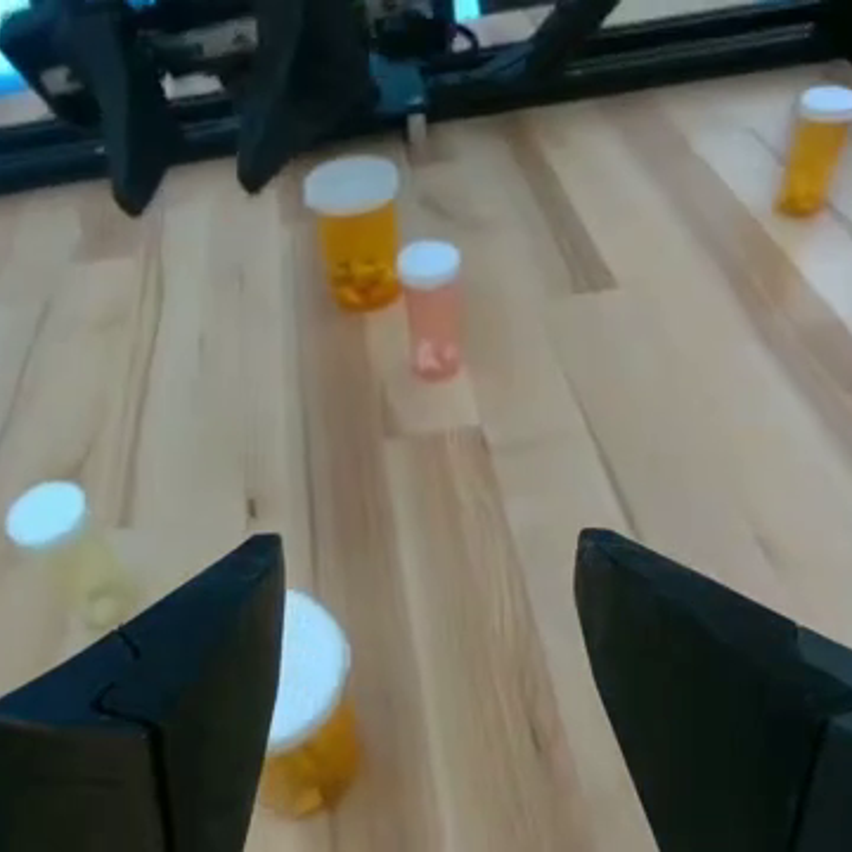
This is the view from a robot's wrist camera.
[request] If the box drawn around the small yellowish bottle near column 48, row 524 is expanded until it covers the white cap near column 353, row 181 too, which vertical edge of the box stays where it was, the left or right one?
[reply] left
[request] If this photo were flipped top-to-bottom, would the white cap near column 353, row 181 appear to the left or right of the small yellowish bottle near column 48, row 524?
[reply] right
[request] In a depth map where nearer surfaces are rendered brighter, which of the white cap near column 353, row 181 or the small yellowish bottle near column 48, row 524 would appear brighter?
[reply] the small yellowish bottle
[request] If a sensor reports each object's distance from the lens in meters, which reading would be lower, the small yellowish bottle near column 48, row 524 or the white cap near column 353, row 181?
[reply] the small yellowish bottle
